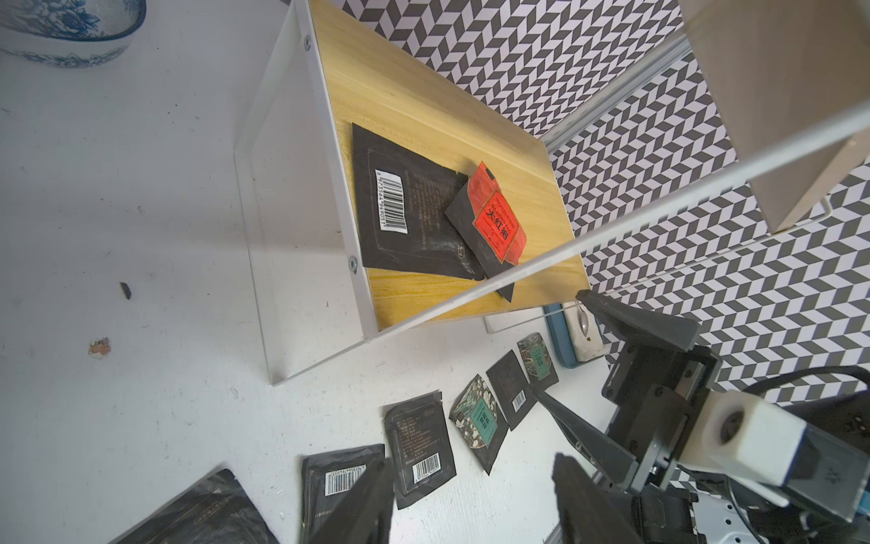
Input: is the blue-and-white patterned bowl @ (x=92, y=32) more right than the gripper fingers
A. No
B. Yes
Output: A.
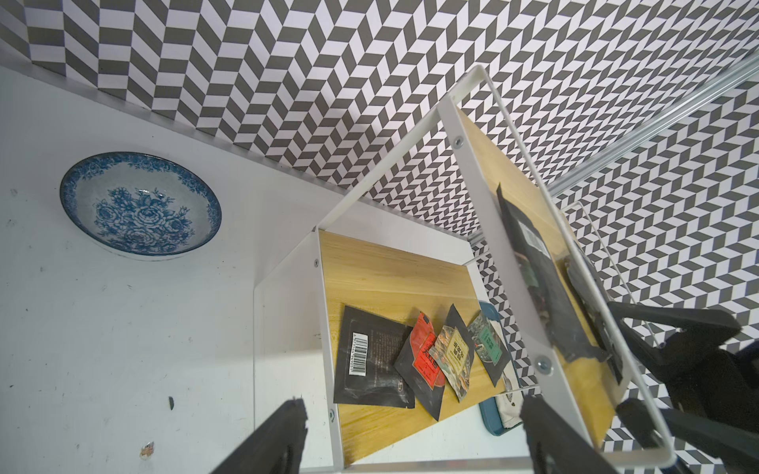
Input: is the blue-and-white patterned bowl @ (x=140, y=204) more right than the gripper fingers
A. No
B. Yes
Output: A.
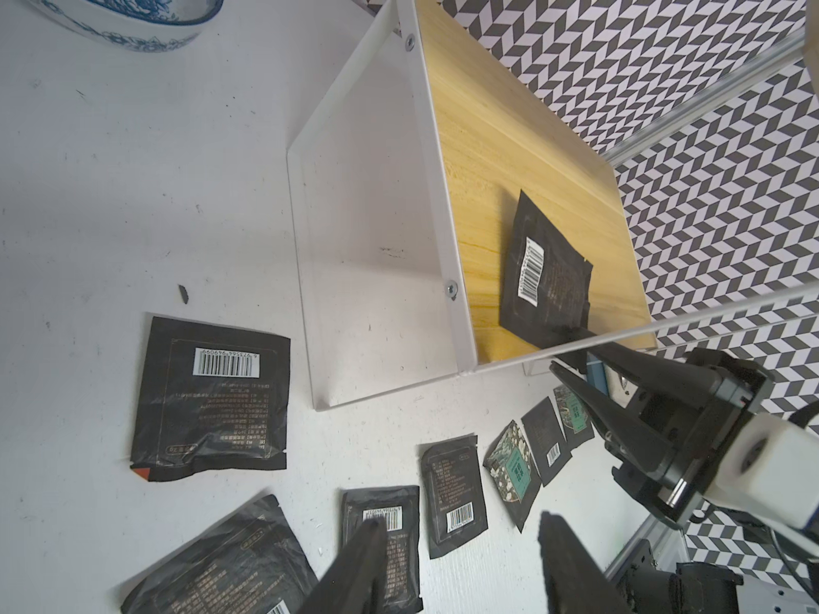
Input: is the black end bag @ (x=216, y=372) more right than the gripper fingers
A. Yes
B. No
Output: B.
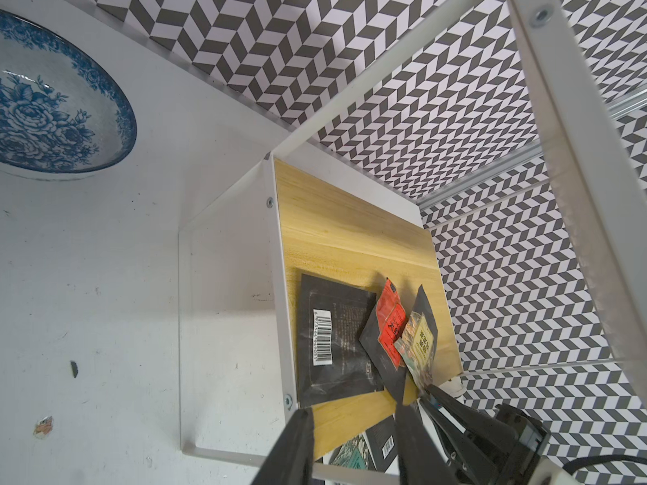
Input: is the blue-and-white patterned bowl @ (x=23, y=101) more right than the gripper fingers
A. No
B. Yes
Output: A.
